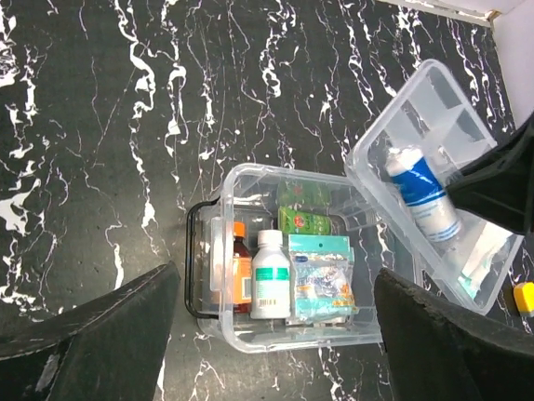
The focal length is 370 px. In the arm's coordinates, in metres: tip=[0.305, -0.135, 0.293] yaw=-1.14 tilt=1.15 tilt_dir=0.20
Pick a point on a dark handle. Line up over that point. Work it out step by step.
Dark handle: at (191, 218)
Going straight down, the gripper lands at: (164, 294)
Error right in the image ~ 0.011 m
Error up in the image ~ 0.071 m
Image right, in the arm's axes = (cos(yaw), sin(yaw)) = (cos(-1.14), sin(-1.14)) = (0.418, -0.909)
Image up, in the arm's axes = (-sin(yaw), cos(yaw)) = (0.909, 0.418)
Move = error right * image right + error up * image up = 0.011 * (0.418, -0.909) + 0.071 * (0.909, 0.418) = (0.069, 0.020) m
Goal = tip + move = (0.305, -0.135) + (0.069, 0.020) = (0.374, -0.115) m
Length of the move = sqrt(0.069**2 + 0.020**2) = 0.072 m
Already lined up (within 0.02 m)? 0.072 >= 0.02, so no
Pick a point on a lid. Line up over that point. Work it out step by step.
Lid: at (268, 236)
Going straight down, the gripper lands at: (164, 294)
Error right in the image ~ 0.104 m
Error up in the image ~ 0.066 m
Image right, in the arm's axes = (cos(yaw), sin(yaw)) = (cos(-1.14), sin(-1.14)) = (0.418, -0.909)
Image up, in the arm's axes = (-sin(yaw), cos(yaw)) = (0.909, 0.418)
Move = error right * image right + error up * image up = 0.104 * (0.418, -0.909) + 0.066 * (0.909, 0.418) = (0.103, -0.067) m
Goal = tip + move = (0.305, -0.135) + (0.103, -0.067) = (0.408, -0.202) m
Length of the move = sqrt(0.103**2 + (-0.067)**2) = 0.123 m
Already lined up (within 0.02 m)? 0.123 >= 0.02, so no
